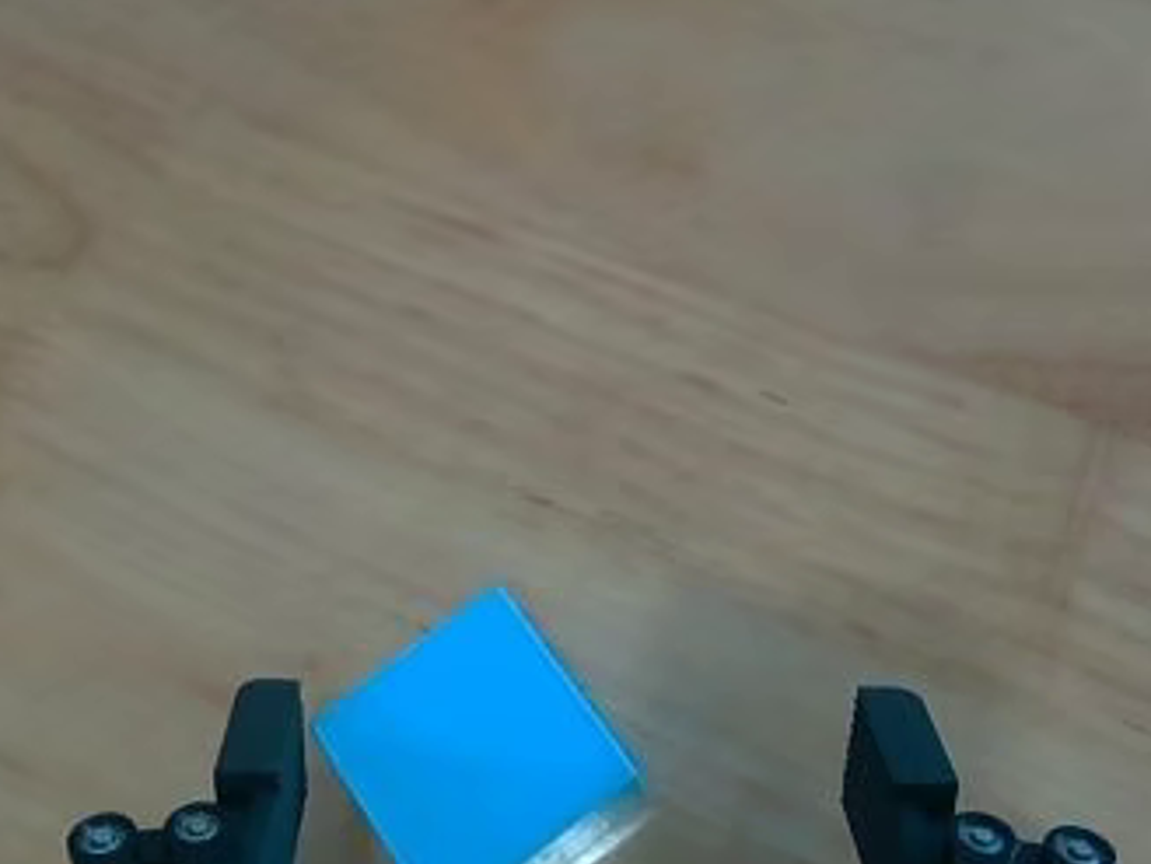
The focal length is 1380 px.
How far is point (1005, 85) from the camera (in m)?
0.227
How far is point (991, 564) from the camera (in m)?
0.198
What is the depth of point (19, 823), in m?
0.207
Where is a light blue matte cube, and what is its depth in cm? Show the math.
Position in the image: (474, 750)
Edges: (375, 826), (572, 680)
Apparent size = sqrt((572 - 375)^2 + (826 - 680)^2) = 245 px
Physical size ≈ 3.0 cm
Distance = focal length * physical size / apparent size = 1380 * 3.0 / 245 = 16.9 cm
